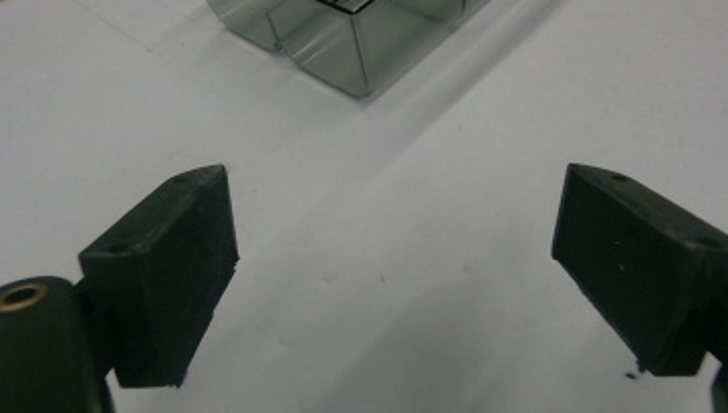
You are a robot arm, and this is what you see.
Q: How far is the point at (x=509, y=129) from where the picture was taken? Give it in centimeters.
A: 16.9cm.
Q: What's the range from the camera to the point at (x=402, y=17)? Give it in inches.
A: 6.7in.
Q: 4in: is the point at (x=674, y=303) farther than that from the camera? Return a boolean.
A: False
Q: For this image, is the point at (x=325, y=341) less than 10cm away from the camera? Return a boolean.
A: False
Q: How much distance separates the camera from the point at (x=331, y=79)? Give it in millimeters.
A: 197mm.
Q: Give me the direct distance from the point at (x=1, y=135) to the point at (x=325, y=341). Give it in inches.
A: 8.2in.
